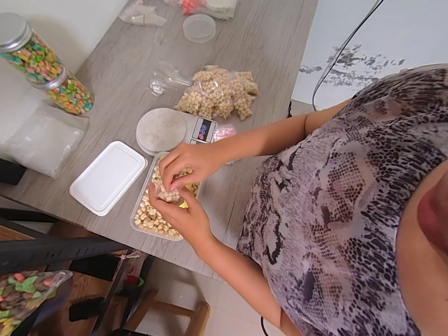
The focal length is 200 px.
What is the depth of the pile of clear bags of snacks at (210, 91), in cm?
58.9
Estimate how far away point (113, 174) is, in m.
0.516
